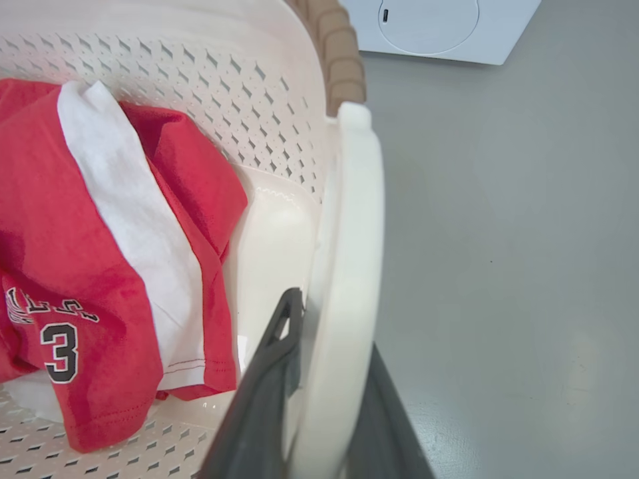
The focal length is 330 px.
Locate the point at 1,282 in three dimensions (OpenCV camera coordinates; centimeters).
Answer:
(-15.0, 2.0, 14.4)

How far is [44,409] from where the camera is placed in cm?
16.1

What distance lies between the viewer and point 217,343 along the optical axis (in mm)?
175

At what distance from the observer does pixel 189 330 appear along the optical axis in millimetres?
167

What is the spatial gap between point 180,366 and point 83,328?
0.166ft

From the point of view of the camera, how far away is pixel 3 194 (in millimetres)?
137

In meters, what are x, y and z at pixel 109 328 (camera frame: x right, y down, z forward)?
(-0.100, 0.043, 0.150)

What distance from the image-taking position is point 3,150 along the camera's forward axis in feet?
0.445

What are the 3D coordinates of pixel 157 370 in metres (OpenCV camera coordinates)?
(-0.079, 0.064, 0.154)

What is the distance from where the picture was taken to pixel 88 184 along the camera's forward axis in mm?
139

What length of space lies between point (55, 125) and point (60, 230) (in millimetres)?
47

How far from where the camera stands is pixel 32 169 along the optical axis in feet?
0.446

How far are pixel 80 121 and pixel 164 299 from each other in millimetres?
89

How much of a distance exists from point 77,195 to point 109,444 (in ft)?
0.393

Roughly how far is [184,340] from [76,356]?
47 mm

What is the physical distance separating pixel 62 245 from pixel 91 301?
30 millimetres

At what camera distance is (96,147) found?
0.140 m

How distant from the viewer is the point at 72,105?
137 millimetres
